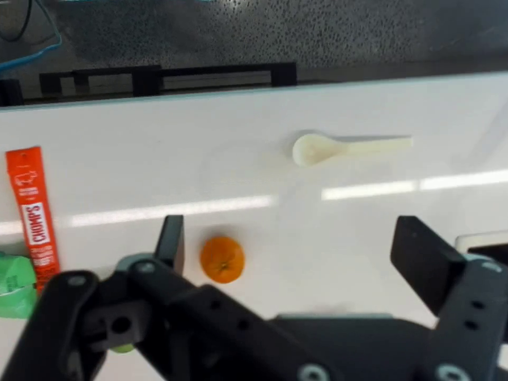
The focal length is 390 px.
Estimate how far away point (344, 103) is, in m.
0.419
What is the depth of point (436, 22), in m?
1.285
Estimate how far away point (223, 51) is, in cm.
122.9
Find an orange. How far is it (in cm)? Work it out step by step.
Location: (222, 259)
Opposite edges: (222, 235), (222, 283)
Apparent size = 283 - 235 = 48 px
Real size: about 5.5 cm
Distance = focal length * real size / apparent size = 390 * 5.5 / 48 = 44.7 cm
